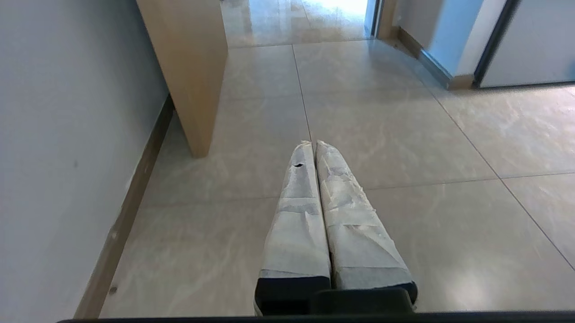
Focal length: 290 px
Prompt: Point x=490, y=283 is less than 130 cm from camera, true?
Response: Yes

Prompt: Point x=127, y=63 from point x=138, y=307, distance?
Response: 77.1 cm

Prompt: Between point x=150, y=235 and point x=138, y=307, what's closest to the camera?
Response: Point x=138, y=307

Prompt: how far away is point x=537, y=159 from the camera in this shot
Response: 104.9 cm

